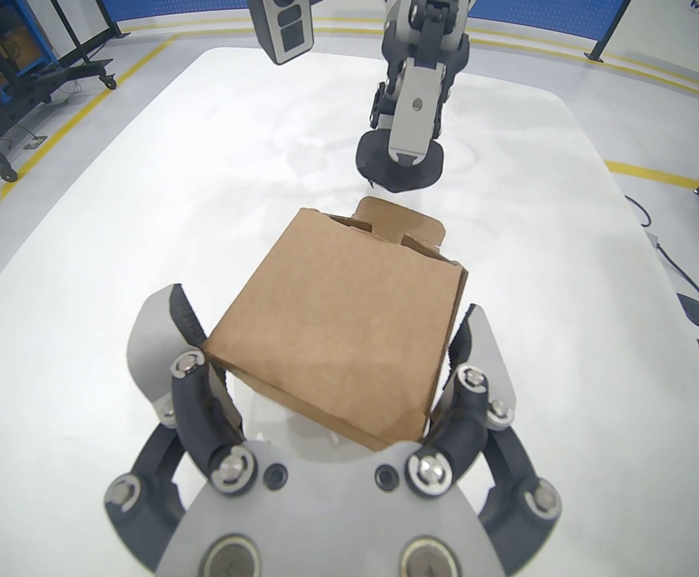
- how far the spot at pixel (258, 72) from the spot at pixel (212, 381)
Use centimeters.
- Estimated: 46.5 cm.
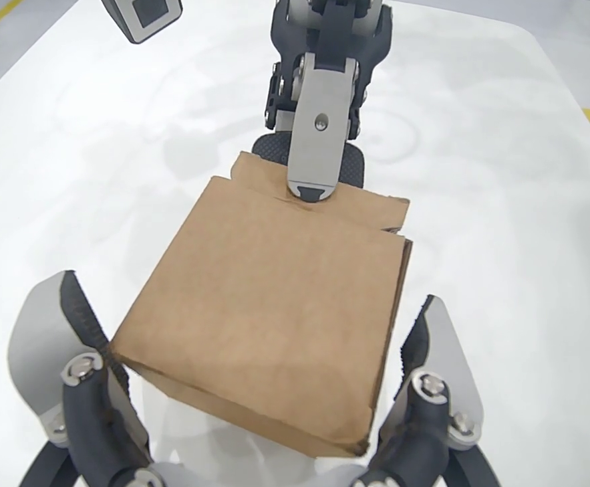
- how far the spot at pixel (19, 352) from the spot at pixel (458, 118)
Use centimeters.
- Estimated: 36.3 cm.
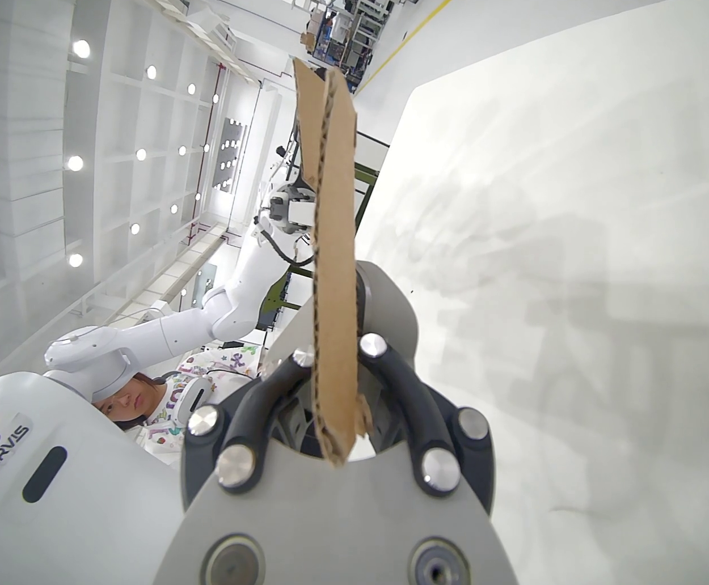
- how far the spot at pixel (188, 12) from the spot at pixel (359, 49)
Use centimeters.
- Estimated: 272.3 cm.
